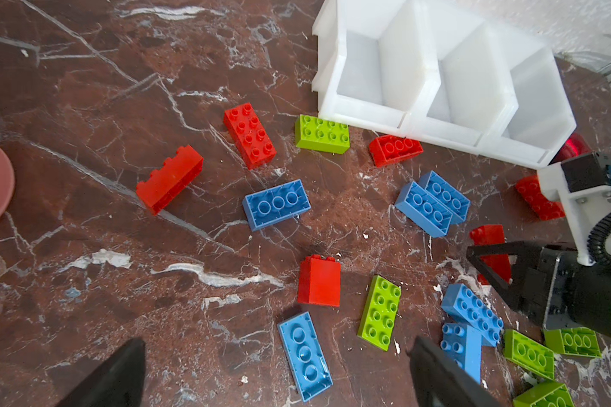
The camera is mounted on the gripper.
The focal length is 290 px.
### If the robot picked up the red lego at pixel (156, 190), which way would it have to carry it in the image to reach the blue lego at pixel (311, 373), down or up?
down

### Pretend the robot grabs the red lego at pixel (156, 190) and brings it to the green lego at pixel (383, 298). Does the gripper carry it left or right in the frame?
right

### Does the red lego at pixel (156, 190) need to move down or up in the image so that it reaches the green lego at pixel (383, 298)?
down

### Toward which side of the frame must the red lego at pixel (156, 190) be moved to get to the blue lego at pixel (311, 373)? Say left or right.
right

